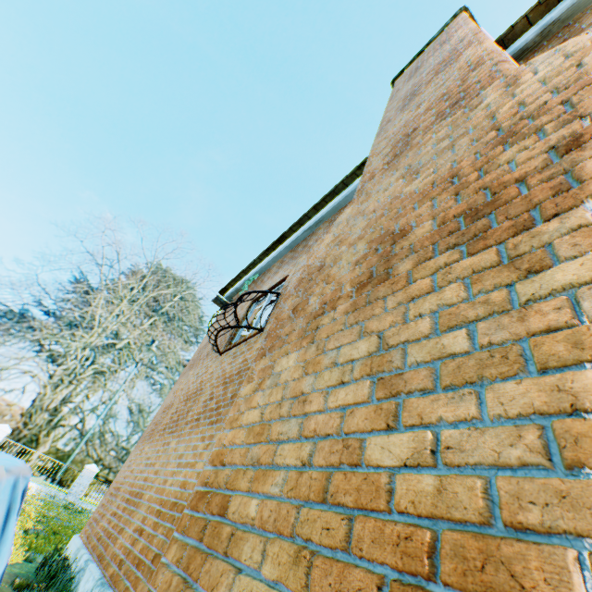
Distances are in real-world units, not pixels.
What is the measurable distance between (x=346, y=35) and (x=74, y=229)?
214ft

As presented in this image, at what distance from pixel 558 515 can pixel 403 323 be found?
92 centimetres

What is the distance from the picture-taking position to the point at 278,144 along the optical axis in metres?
68.9

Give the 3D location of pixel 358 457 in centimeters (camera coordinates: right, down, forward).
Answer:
(25, 64, 118)

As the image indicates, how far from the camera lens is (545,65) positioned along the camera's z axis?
6.76 ft

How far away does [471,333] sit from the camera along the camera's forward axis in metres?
1.17

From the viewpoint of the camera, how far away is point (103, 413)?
6456 centimetres

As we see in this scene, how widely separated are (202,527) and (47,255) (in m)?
74.4

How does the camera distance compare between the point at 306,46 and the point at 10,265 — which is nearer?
the point at 10,265

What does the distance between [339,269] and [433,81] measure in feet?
12.5

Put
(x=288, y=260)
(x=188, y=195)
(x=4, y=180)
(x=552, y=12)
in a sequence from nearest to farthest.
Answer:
1. (x=552, y=12)
2. (x=288, y=260)
3. (x=4, y=180)
4. (x=188, y=195)

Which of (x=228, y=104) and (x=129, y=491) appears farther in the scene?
(x=228, y=104)

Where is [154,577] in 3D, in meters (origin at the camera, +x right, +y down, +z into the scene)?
(-0.84, 1.68, 1.77)

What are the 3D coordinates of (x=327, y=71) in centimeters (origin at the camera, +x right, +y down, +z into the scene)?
(656, -4613, 6088)

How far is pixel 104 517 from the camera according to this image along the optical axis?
643 cm

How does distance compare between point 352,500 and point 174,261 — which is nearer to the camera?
point 352,500

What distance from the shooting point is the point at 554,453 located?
0.76 meters

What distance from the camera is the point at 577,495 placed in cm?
66

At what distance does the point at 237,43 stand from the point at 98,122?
98.1 feet

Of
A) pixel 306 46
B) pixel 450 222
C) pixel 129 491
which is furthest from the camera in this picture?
pixel 306 46

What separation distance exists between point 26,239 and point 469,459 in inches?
2953

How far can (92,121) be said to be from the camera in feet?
178

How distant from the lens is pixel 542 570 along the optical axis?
622 millimetres
